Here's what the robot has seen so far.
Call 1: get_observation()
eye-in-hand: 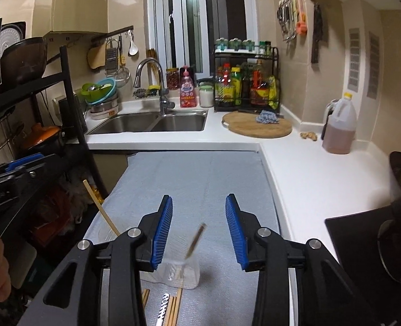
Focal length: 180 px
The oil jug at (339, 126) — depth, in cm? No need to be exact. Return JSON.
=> {"value_cm": 49}
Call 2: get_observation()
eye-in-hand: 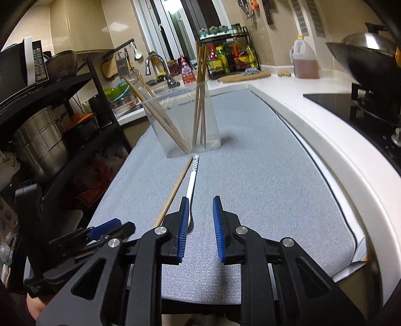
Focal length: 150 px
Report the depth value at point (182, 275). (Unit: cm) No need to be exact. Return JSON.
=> {"value_cm": 15}
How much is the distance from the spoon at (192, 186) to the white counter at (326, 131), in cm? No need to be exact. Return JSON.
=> {"value_cm": 26}
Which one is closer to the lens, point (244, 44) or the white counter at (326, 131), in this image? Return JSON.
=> {"value": "white counter at (326, 131)"}
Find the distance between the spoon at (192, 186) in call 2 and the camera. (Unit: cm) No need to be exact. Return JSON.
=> {"value_cm": 27}
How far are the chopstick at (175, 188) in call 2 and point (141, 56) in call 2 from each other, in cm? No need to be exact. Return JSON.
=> {"value_cm": 138}
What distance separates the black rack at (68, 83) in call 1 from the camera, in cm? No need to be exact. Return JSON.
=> {"value_cm": 54}
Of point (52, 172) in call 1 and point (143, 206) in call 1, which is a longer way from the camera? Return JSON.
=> {"value": "point (52, 172) in call 1"}
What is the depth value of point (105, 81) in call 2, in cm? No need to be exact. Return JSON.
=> {"value_cm": 116}
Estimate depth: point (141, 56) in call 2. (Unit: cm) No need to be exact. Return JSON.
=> {"value_cm": 106}
